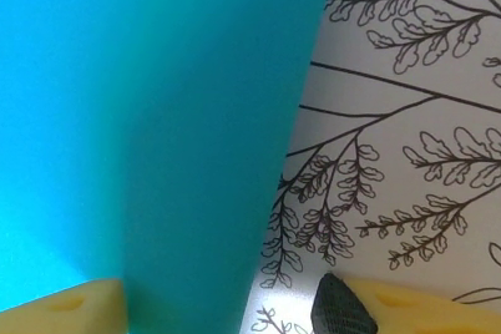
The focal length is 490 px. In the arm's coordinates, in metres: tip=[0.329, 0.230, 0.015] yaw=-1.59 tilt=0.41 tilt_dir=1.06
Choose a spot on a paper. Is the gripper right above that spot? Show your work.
Paper: pixel (198, 126)
Going straight down, the gripper lands at: (237, 290)
Error right in the picture ≈ -0.007 m
Error up in the picture ≈ 0.034 m
Picture right, in the arm's axes = (cos(yaw), sin(yaw)) = (cos(-1.59), sin(-1.59)) = (-0.019, -1.000)
Picture up, in the arm's axes = (-sin(yaw), cos(yaw)) = (1.000, -0.019)
Move = error right * picture right + error up * picture up = -0.007 * (-0.019, -1.000) + 0.034 * (1.000, -0.019) = (0.034, 0.006) m
Target = tip + move = (0.329, 0.230) + (0.034, 0.006) = (0.363, 0.236) m
Length of the move = sqrt(0.034^2 + 0.006^2) = 0.035 m
Lined up (within 0.02 m)? 0.035 >= 0.02, so no
